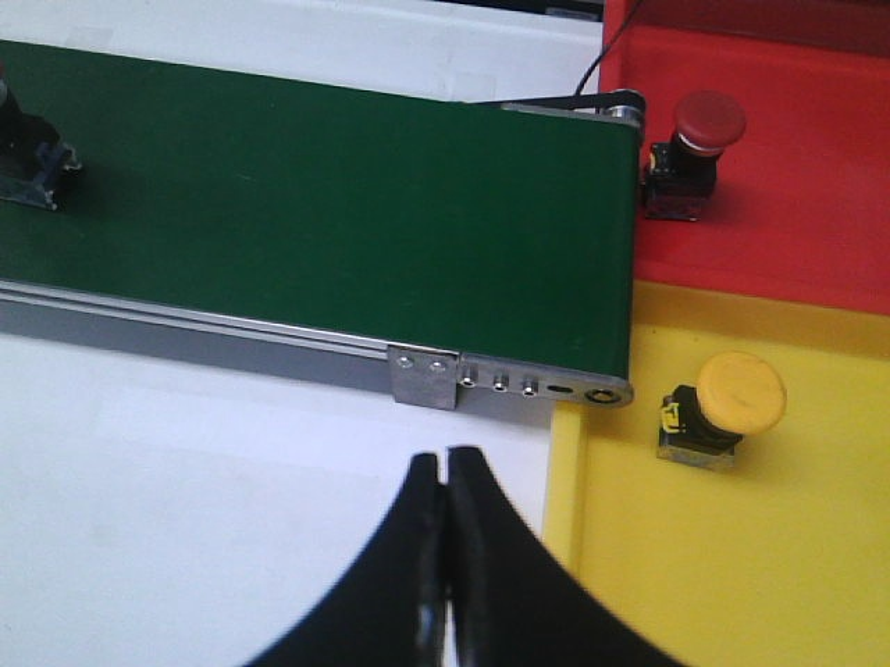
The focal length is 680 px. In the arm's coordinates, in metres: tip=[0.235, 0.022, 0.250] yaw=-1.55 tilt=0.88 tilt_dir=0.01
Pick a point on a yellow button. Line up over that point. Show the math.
Yellow button: at (740, 389)
Where the gripper would land: (451, 640)
Error right in the picture ≈ 0.126 m
Error up in the picture ≈ 0.090 m
Picture right, in the arm's axes = (cos(yaw), sin(yaw)) = (cos(-1.55), sin(-1.55)) = (0.021, -1.000)
Picture up, in the arm's axes = (-sin(yaw), cos(yaw)) = (1.000, 0.021)
Move = error right × picture right + error up × picture up = 0.126 × (0.021, -1.000) + 0.090 × (1.000, 0.021) = (0.093, -0.124) m
Target = tip + move = (0.235, 0.022) + (0.093, -0.124) = (0.328, -0.102) m
Length of the move = √(0.093² + (-0.124)²) = 0.155 m
Lined up before moving (within 0.02 m)? 0.155 ≥ 0.02, so no
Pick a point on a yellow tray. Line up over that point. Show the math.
Yellow tray: at (755, 563)
Where the gripper would land: (451, 640)
Error right in the picture ≈ 0.148 m
Error up in the picture ≈ 0.033 m
Picture right, in the arm's axes = (cos(yaw), sin(yaw)) = (cos(-1.55), sin(-1.55)) = (0.021, -1.000)
Picture up, in the arm's axes = (-sin(yaw), cos(yaw)) = (1.000, 0.021)
Move = error right × picture right + error up × picture up = 0.148 × (0.021, -1.000) + 0.033 × (1.000, 0.021) = (0.036, -0.147) m
Target = tip + move = (0.235, 0.022) + (0.036, -0.147) = (0.271, -0.125) m
Length of the move = √(0.036² + (-0.147)²) = 0.151 m
Lined up before moving (within 0.02 m)? 0.151 ≥ 0.02, so no
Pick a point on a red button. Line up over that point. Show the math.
Red button: at (709, 118)
Where the gripper would land: (451, 640)
Error right in the picture ≈ 0.141 m
Error up in the picture ≈ 0.243 m
Picture right, in the arm's axes = (cos(yaw), sin(yaw)) = (cos(-1.55), sin(-1.55)) = (0.021, -1.000)
Picture up, in the arm's axes = (-sin(yaw), cos(yaw)) = (1.000, 0.021)
Move = error right × picture right + error up × picture up = 0.141 × (0.021, -1.000) + 0.243 × (1.000, 0.021) = (0.246, -0.136) m
Target = tip + move = (0.235, 0.022) + (0.246, -0.136) = (0.481, -0.114) m
Length of the move = √(0.246² + (-0.136)²) = 0.281 m
Lined up before moving (within 0.02 m)? 0.281 ≥ 0.02, so no
